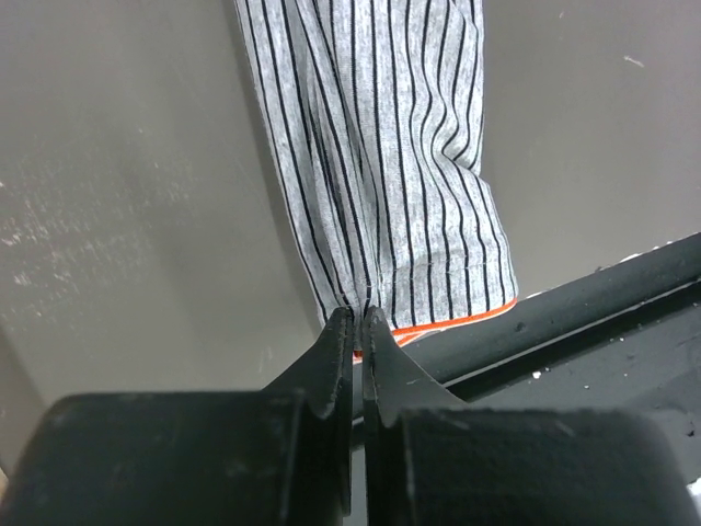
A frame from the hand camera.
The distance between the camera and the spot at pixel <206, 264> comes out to 16 centimeters.
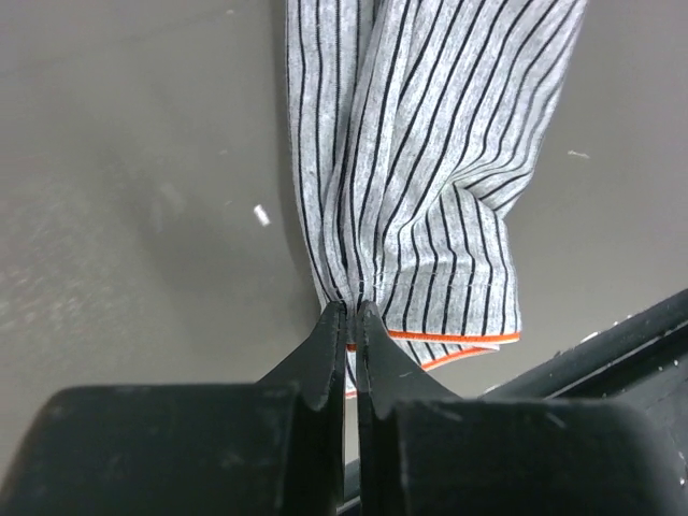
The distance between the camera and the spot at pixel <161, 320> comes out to 15 centimeters.
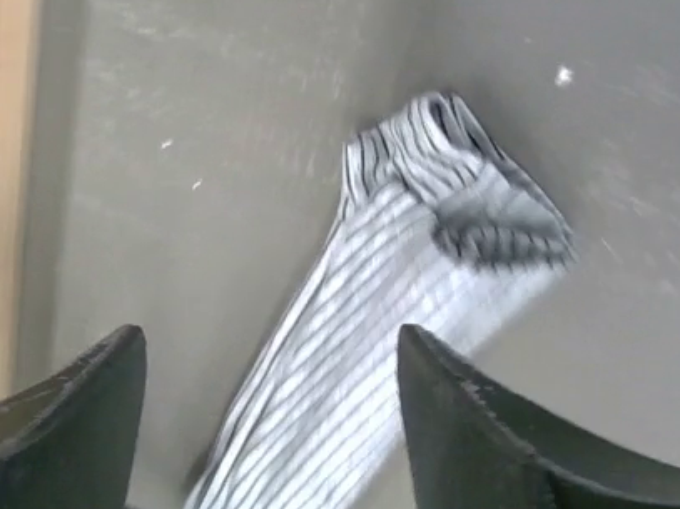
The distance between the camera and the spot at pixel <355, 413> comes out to 27 centimeters.
